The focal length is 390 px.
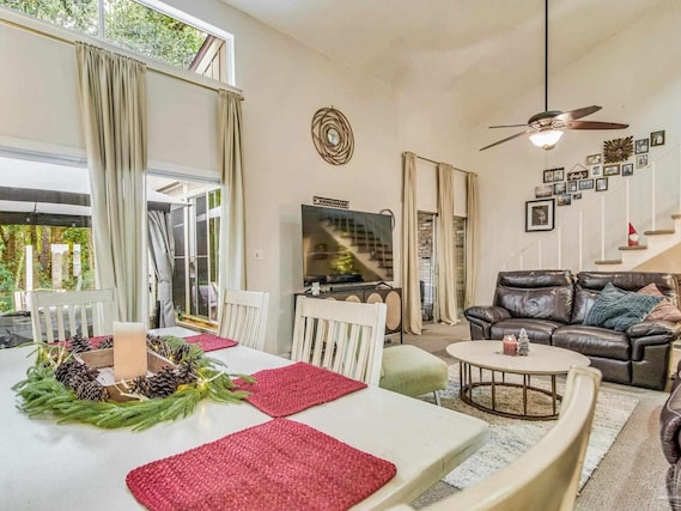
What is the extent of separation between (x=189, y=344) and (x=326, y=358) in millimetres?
558

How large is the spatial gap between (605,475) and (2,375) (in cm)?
267

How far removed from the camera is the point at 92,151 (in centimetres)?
278

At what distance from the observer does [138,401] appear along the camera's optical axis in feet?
3.30

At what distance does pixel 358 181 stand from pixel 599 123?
261cm

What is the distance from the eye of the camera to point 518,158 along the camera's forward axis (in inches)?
271

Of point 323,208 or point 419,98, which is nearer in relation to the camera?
point 323,208

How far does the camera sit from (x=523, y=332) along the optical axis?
2965 millimetres

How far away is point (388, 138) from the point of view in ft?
18.3

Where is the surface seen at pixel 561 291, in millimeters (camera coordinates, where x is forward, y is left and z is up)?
(4368, -2424, -393)

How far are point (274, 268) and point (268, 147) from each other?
1.29m

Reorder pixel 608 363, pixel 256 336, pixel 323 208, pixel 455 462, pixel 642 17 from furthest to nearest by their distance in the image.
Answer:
1. pixel 642 17
2. pixel 323 208
3. pixel 608 363
4. pixel 256 336
5. pixel 455 462

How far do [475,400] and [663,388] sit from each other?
1585 mm

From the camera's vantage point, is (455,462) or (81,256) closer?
(455,462)

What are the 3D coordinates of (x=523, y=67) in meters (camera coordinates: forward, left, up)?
(5.99, -2.76, 2.84)

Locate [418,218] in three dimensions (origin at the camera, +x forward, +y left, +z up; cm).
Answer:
(642, -127, 61)

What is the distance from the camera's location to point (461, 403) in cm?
288

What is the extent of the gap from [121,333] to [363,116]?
468cm

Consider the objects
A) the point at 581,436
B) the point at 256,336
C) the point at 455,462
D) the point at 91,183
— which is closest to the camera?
the point at 581,436

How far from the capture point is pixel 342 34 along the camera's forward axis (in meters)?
4.36

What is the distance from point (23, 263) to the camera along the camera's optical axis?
2.72 meters

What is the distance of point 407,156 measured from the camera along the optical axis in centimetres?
579
